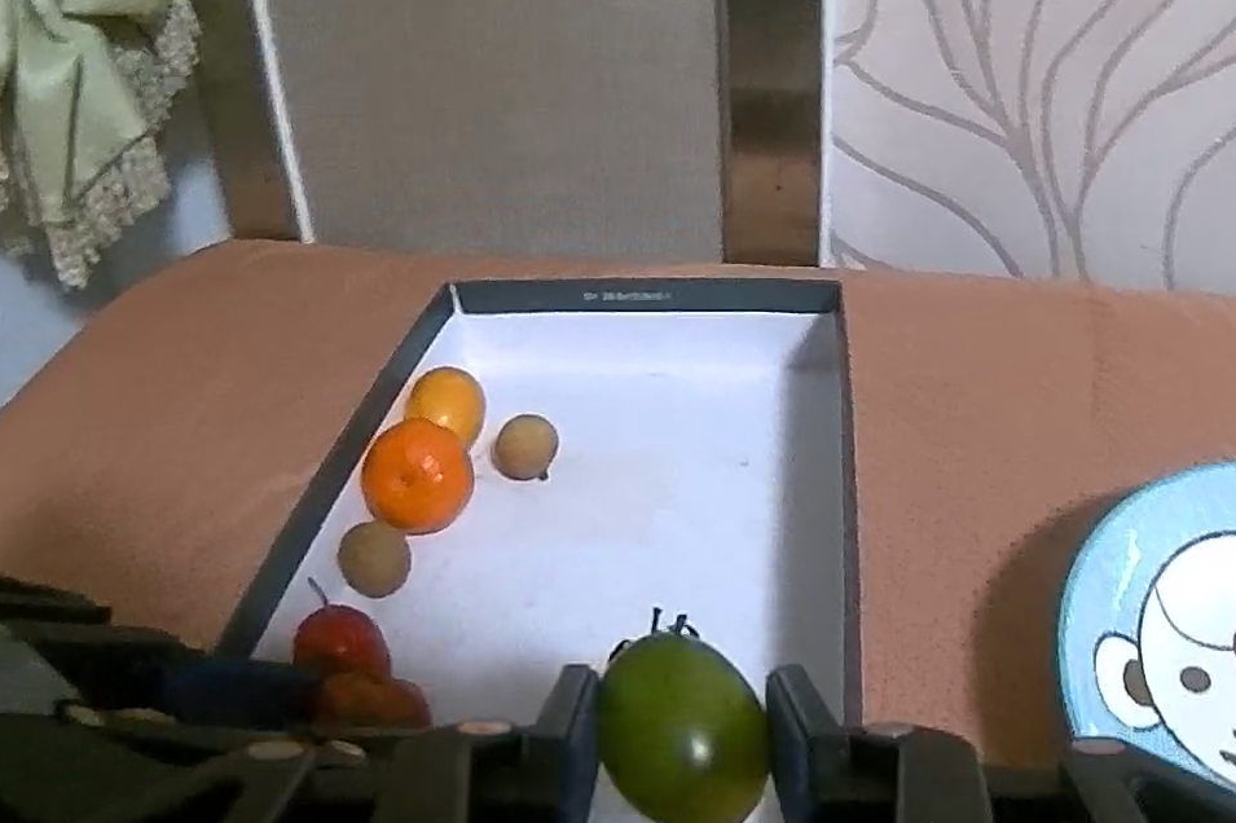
> Work out whether the box or the green fruit @ x=678, y=717 is the more distant one.
box
> The green fruit @ x=678, y=717 width (millimetres)? Leave out the unit.
30
> what depth is the red fruit @ x=348, y=699 at
Measure in millimetres. Leave out the unit.
235
